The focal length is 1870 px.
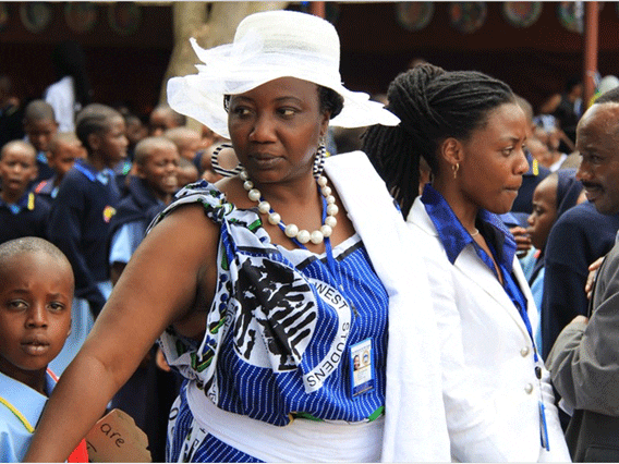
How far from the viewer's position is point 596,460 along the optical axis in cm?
528

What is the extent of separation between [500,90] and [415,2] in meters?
24.0

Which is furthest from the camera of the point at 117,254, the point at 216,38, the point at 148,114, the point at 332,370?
the point at 148,114

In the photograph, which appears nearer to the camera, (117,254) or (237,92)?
(237,92)

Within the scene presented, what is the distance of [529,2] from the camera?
2796 centimetres

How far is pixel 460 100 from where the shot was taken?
16.8 feet

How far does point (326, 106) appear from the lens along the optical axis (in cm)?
447

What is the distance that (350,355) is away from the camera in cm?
410

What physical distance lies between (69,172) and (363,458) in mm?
7842

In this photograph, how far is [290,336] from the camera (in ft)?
13.0

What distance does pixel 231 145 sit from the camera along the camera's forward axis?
4.51 m

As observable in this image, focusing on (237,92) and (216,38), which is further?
(216,38)

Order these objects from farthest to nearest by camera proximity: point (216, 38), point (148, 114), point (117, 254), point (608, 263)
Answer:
point (148, 114) > point (216, 38) > point (117, 254) > point (608, 263)

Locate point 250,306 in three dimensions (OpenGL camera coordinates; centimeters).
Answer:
(-13, -16, -400)

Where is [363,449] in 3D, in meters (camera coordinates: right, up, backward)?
(0.12, -0.49, -4.23)

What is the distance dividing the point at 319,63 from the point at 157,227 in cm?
58

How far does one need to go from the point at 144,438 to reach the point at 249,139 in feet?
2.71

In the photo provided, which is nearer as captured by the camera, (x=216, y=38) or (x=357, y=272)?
(x=357, y=272)

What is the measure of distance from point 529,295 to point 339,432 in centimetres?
129

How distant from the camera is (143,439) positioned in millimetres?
4500

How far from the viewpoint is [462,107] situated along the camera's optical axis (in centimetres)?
512

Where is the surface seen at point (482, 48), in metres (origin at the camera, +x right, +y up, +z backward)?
(2.70, 2.87, -29.18)

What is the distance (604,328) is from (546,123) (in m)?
18.3
